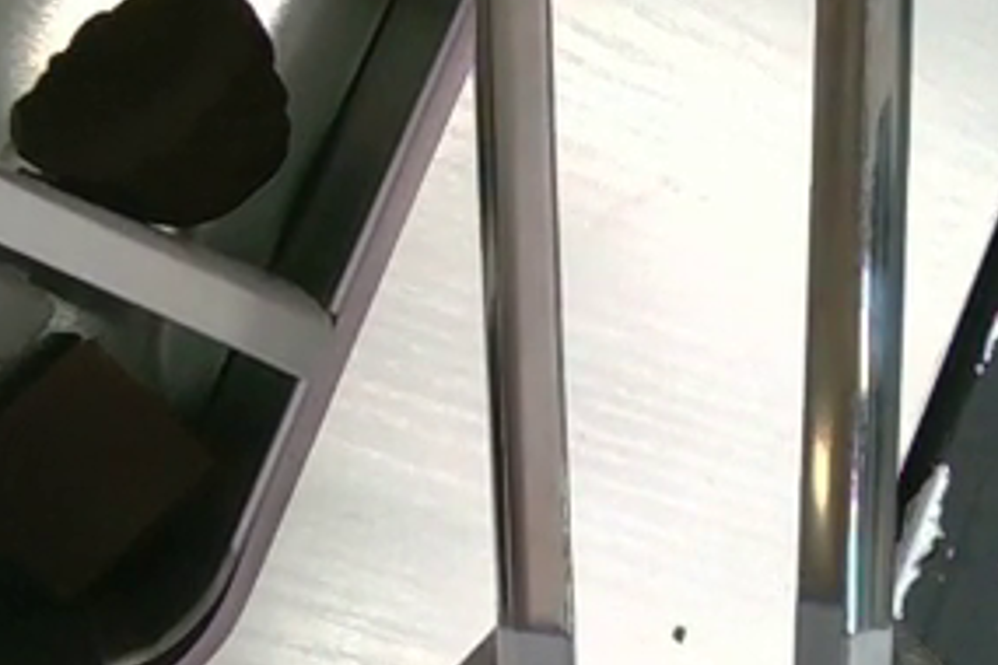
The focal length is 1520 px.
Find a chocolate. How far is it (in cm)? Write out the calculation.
Position in the image: (82, 463)
Edges: (4, 399), (142, 538)
Size in the image = √((142 - 4)² + (538 - 399)²) = 196 px
True size ≈ 2.1 cm
Distance from the camera = focal length × true size / size in the image = 1520 × 2.1 / 196 = 16.3 cm
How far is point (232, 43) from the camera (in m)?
0.160
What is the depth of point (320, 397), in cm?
14.7
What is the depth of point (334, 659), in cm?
21.2
